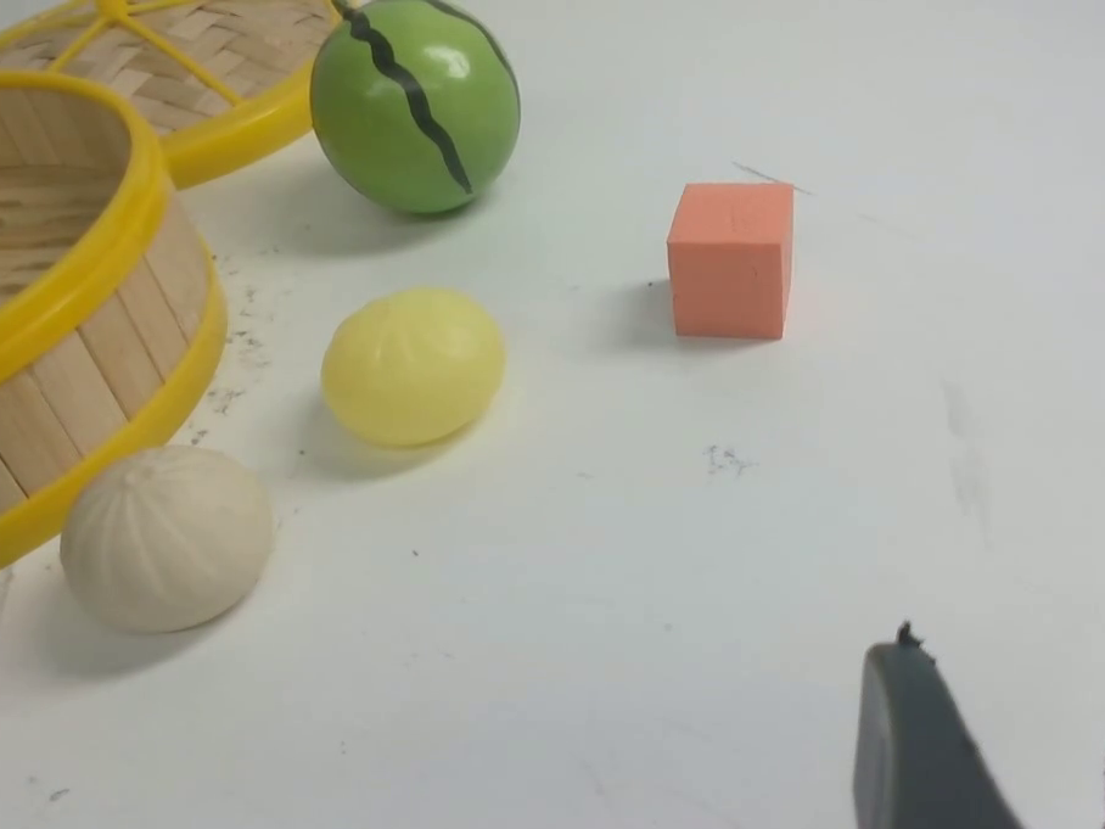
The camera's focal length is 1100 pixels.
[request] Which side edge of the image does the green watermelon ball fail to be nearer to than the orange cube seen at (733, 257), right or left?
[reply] Right.
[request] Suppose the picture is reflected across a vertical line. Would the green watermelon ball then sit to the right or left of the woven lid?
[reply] Left.
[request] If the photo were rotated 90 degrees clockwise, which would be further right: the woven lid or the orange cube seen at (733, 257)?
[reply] The woven lid.
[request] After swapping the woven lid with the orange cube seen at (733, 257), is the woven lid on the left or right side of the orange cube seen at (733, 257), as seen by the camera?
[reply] Right.
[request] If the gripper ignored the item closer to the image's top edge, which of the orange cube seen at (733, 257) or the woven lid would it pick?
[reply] The orange cube.
